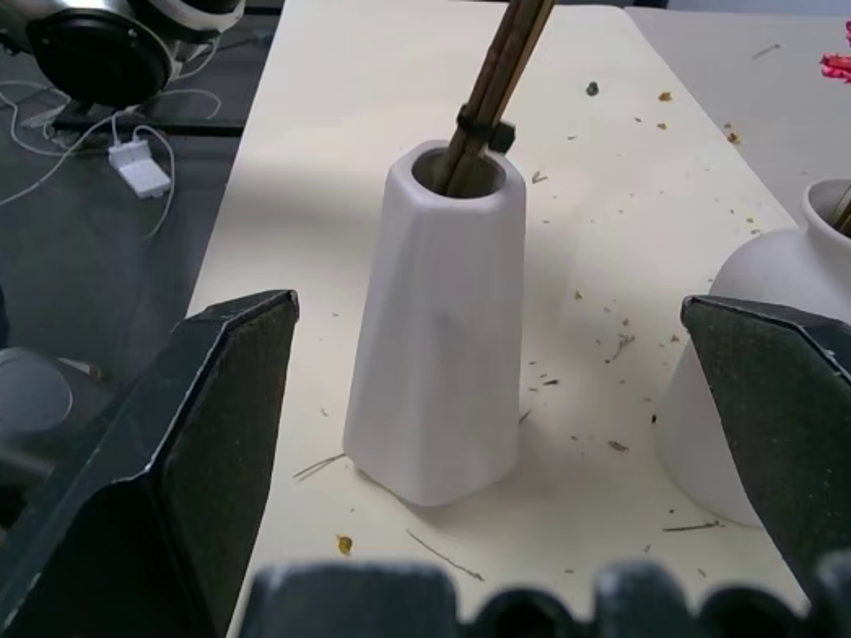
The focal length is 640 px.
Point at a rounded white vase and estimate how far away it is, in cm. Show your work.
Location: (435, 393)
Edges: (364, 313), (520, 338)
Apparent size = sqrt((520 - 364)^2 + (338 - 313)^2) = 158 px
Physical size ≈ 5.5 cm
Depth = focal length * physical size / apparent size = 640 * 5.5 / 158 = 22.3 cm
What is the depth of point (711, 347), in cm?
9.7
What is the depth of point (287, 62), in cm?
59.2
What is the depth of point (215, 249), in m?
0.386
